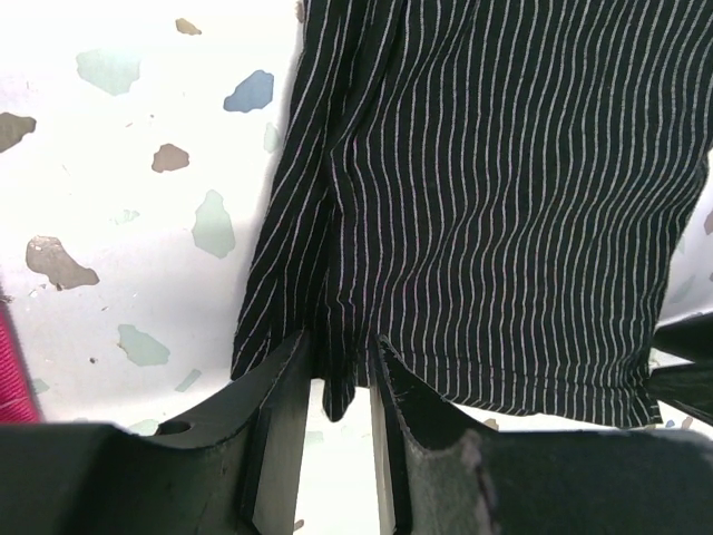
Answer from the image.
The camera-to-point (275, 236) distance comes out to 136 mm.
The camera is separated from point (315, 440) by 183 mm.
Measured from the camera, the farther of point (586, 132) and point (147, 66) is point (586, 132).
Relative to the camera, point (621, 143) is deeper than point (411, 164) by 22 mm.
